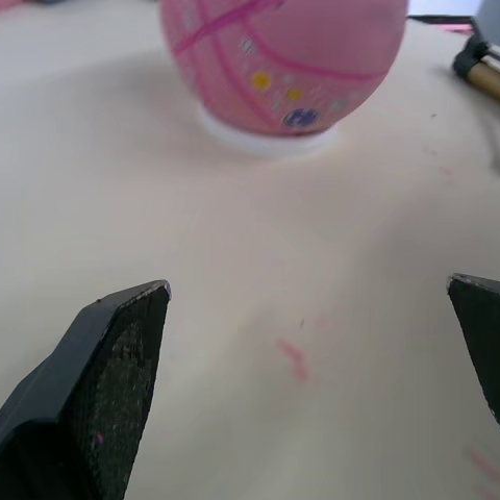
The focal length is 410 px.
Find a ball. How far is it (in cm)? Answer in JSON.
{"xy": [274, 67], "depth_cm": 24.4}
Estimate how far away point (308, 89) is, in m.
0.258
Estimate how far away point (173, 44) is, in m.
0.263
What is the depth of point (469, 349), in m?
0.095
